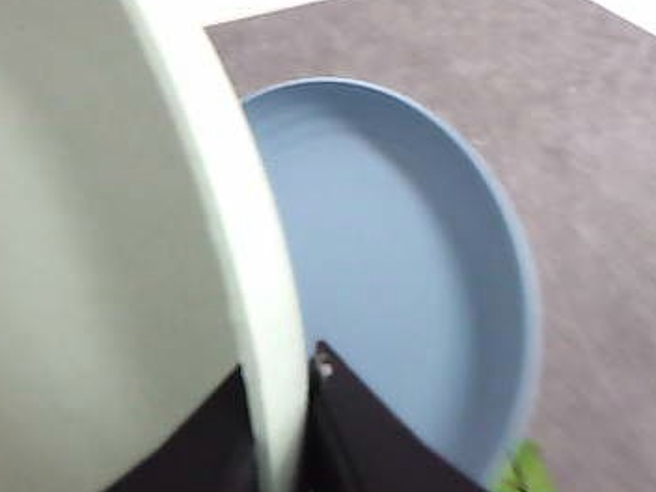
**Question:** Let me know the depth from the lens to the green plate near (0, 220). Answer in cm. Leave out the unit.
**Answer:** 19.0

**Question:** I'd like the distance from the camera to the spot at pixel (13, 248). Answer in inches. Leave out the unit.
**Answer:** 7.4

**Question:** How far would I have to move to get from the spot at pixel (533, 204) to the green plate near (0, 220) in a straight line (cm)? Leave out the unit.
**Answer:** 49.6

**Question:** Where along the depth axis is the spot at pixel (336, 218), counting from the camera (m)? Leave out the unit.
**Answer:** 0.374

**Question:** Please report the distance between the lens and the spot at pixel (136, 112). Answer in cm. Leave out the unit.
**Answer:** 14.9

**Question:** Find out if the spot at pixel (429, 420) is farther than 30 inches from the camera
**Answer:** No.

